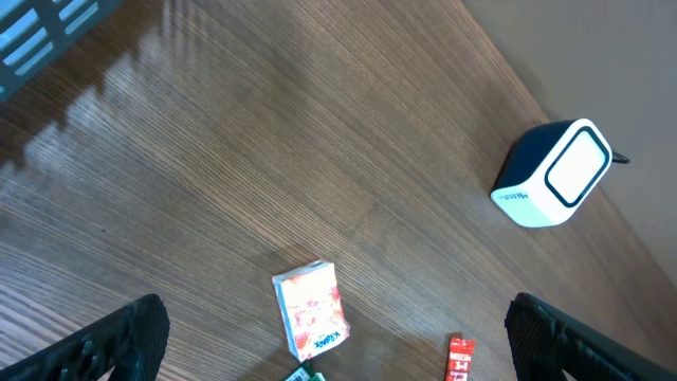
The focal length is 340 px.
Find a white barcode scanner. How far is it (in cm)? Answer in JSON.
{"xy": [561, 157], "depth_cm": 39.1}
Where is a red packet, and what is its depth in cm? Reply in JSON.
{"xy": [461, 347], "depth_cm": 40.9}
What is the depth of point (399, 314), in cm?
37.2
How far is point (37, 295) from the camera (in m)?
0.235
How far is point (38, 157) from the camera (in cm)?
23.7
